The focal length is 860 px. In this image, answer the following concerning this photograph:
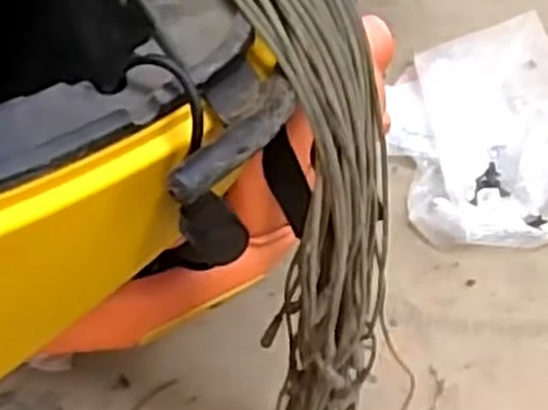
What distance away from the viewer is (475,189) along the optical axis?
1.147 metres

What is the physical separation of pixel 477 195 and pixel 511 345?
227mm

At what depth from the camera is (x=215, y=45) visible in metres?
0.447

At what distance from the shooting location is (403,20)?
1407 mm

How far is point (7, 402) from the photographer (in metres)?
0.915

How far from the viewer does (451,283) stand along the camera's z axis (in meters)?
1.048

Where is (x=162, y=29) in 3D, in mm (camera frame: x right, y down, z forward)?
(-59, -93, 449)

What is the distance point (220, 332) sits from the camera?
987 millimetres

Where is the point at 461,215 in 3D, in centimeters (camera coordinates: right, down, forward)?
(23.8, 1.2, 109.3)

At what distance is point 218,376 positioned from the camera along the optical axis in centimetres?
95.0

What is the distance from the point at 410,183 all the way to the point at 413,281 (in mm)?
164

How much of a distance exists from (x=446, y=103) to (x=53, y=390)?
2.200 ft

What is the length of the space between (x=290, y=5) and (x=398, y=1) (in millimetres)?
1027

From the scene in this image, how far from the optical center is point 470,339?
0.997 meters

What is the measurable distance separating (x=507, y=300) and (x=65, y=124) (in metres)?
0.748

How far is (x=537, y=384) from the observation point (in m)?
0.970

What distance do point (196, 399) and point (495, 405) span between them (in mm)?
321

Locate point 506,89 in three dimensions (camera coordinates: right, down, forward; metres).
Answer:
(0.356, -0.178, 1.305)
